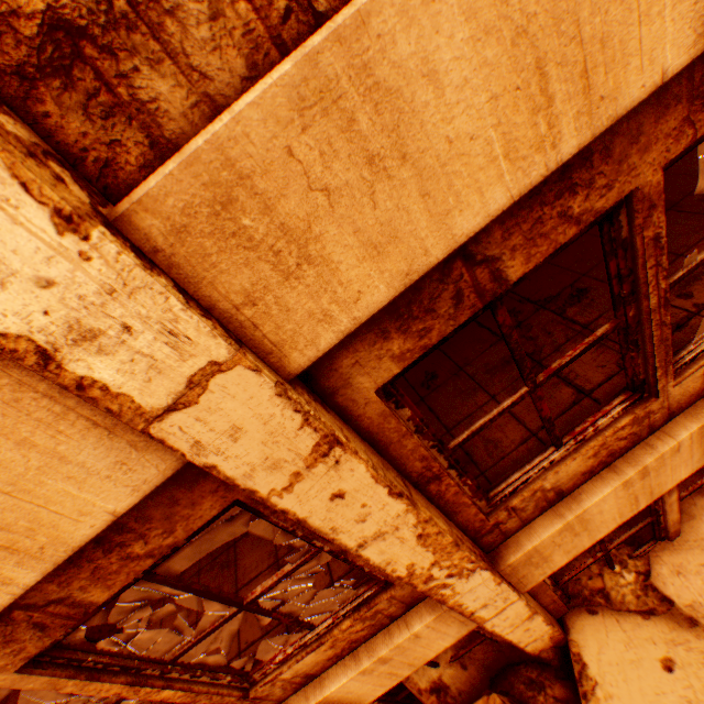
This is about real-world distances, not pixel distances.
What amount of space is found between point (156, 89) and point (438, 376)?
3.67 m

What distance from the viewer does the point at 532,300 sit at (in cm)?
403

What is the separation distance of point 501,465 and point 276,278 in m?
2.78

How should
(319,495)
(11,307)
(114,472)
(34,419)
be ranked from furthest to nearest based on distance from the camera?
1. (319,495)
2. (114,472)
3. (34,419)
4. (11,307)

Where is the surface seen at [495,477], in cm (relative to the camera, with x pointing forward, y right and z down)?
(300, 122, 107)

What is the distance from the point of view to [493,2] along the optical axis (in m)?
0.87

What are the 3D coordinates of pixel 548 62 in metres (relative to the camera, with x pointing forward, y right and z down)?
(0.98, 0.54, -0.80)

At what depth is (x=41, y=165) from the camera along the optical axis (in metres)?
0.73

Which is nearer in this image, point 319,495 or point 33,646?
point 319,495

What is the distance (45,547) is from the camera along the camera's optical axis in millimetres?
1220

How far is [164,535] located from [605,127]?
89.1 inches

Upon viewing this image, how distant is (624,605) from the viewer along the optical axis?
12.5 feet

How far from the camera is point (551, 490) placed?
8.08 ft

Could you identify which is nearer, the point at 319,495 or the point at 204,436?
the point at 204,436

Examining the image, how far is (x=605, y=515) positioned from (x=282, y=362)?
2.87 m

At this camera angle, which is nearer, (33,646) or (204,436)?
(204,436)

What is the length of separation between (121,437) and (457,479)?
1776 mm

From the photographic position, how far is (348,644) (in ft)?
8.58

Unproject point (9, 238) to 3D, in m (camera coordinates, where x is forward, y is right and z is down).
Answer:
(0.74, -0.72, -0.24)

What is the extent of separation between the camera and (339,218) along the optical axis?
1001 mm

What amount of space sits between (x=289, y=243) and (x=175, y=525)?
1324 mm

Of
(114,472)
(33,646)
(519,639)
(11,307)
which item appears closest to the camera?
(11,307)

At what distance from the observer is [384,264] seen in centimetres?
111
